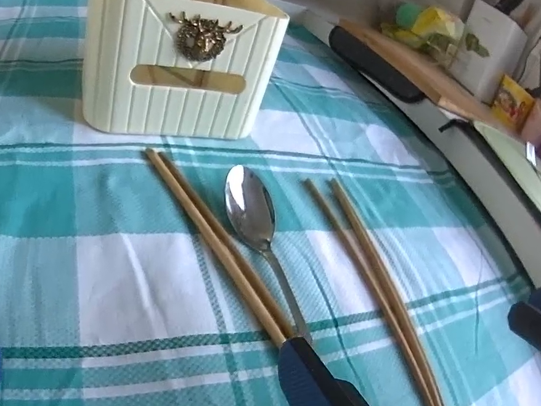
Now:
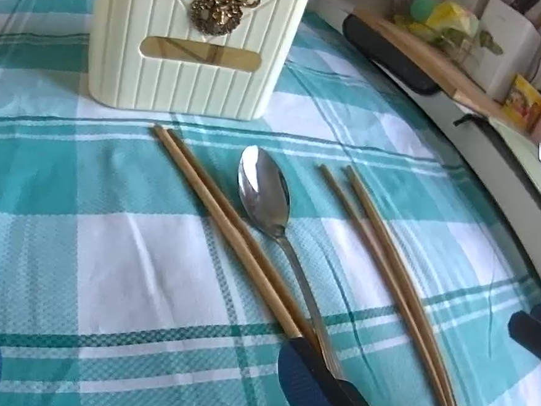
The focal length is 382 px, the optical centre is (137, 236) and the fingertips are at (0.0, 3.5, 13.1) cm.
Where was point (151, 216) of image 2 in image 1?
[144, 236]
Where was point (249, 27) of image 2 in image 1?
[233, 52]
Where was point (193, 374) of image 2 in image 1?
[186, 379]
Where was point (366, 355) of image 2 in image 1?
[351, 357]
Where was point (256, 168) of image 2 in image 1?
[241, 186]
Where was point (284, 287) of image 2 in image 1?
[270, 297]
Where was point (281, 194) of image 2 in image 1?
[266, 210]
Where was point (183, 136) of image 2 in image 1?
[174, 158]
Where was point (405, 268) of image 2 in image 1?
[389, 274]
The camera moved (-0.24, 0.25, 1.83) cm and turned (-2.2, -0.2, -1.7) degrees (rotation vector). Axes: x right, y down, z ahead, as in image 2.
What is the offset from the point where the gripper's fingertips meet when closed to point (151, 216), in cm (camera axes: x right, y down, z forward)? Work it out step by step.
Match in image 1: (144, 236)
Lens distortion: small
Corrected for the turn = (144, 236) rotated by (2.2, 0.2, 1.7) degrees = (146, 222)
Shift in y = 222 - 216 = 6 px, too small to triangulate
Depth ~ 22.6 cm
Right of the camera = (x - centre x) * depth / focal length = (151 - 137) * 22.6 / 382 = 0.8 cm
Down from the camera = (y - centre y) * depth / focal length = (216 - 236) * 22.6 / 382 = -1.2 cm
Offset = (right, down, depth) - fingertips = (0.8, -1.2, 22.6) - (0.0, 3.5, 13.1) = (0.8, -4.7, 9.5) cm
If I closed now, would that point be between the fingertips? no
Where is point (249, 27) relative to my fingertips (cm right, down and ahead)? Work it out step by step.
Match in image 1: (233, 52)
Lens distortion: too large to triangulate
Depth ~ 24.4 cm
Right of the camera ~ 8.4 cm
Down from the camera ~ -15.5 cm
Offset = (right, down, depth) - fingertips = (8.4, -15.5, 24.4) - (0.0, 3.5, 13.1) = (8.4, -19.0, 11.3) cm
If I closed now, would that point be between the fingertips? no
